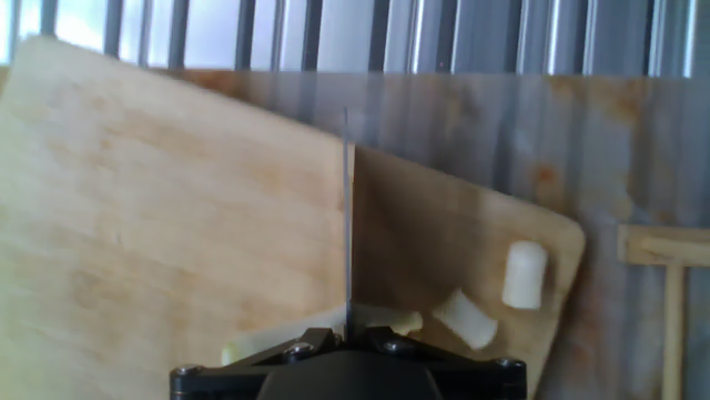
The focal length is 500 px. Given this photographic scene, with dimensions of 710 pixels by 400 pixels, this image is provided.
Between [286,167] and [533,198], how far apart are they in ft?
0.474

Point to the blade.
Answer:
[348, 222]

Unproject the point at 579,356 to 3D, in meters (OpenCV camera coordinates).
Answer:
(0.128, 0.093, 0.293)

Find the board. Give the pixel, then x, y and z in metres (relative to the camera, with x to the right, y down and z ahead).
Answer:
[166, 200], at (-0.108, 0.003, 0.284)

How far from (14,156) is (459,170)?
25.6 cm

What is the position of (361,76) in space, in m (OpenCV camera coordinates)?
(0.002, -0.071, 0.299)

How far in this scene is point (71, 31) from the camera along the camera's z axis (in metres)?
0.304

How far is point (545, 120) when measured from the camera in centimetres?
29.6

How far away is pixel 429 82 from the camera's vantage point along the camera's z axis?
29.8 cm

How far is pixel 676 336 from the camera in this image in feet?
0.937

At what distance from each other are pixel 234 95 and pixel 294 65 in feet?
0.132

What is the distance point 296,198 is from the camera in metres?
0.282

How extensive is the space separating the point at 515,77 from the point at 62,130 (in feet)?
0.861

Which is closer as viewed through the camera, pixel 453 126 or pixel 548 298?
pixel 548 298

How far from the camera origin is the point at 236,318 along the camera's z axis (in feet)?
0.927

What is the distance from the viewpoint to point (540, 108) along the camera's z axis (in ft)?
0.971

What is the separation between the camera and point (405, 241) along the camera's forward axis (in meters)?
0.280

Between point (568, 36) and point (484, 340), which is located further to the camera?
point (568, 36)
